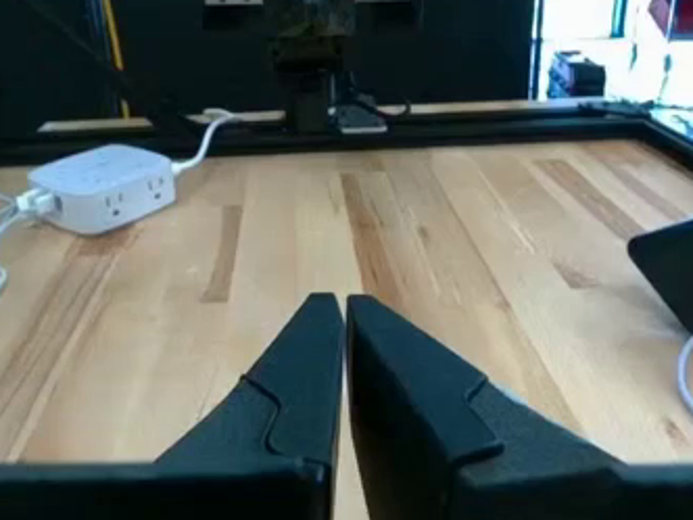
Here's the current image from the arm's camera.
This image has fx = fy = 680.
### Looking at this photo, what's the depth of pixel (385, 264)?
489 mm

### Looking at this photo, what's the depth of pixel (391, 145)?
736 mm

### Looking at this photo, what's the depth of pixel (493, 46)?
1581 mm

